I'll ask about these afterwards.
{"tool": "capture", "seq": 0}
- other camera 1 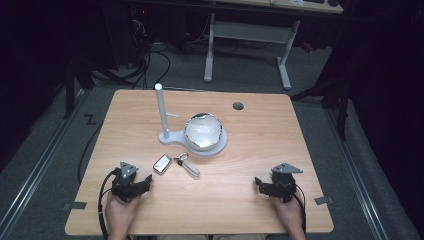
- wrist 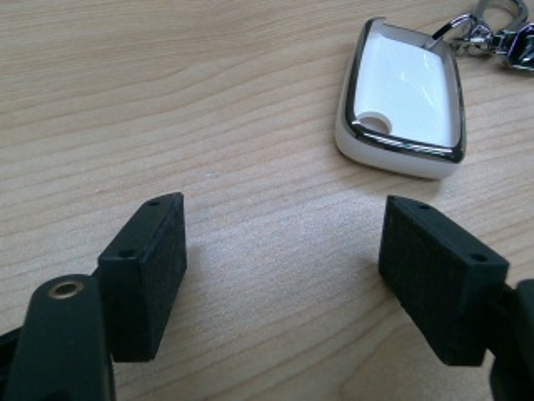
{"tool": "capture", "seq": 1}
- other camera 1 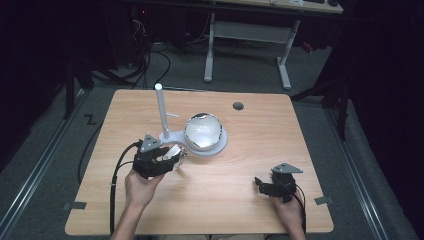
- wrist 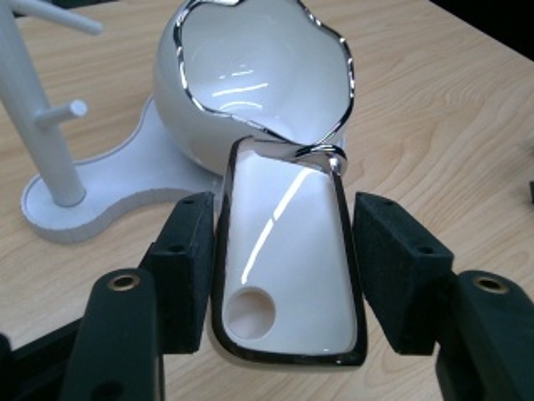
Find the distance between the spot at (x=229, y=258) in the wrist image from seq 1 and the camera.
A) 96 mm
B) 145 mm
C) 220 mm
A) 96 mm
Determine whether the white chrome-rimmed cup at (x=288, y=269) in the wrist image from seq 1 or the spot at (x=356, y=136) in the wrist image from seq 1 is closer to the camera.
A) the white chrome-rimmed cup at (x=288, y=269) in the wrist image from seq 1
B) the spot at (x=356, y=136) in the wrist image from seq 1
A) the white chrome-rimmed cup at (x=288, y=269) in the wrist image from seq 1
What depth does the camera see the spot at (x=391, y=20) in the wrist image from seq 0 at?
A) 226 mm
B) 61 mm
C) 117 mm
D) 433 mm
A) 226 mm
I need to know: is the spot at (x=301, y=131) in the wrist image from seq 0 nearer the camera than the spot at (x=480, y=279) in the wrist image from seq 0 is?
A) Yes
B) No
B) No
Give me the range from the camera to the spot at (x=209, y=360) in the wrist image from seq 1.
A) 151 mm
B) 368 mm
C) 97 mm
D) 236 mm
D) 236 mm
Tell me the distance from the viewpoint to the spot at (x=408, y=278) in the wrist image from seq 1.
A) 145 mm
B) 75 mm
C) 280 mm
B) 75 mm
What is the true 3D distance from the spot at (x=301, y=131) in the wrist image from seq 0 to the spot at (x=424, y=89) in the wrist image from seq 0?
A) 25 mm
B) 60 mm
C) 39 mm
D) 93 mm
B) 60 mm
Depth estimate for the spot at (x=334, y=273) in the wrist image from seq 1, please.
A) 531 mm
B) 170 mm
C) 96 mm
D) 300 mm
C) 96 mm
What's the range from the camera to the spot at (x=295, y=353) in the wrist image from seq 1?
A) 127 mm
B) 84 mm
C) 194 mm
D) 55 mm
B) 84 mm
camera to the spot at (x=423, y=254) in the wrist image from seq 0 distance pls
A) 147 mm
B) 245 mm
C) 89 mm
C) 89 mm
